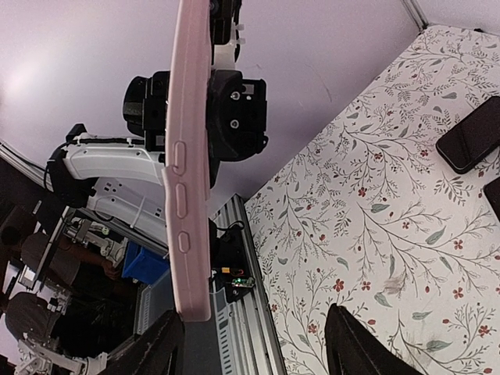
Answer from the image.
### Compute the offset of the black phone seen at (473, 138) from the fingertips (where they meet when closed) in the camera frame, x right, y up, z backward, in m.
[0.323, 0.122, -0.199]

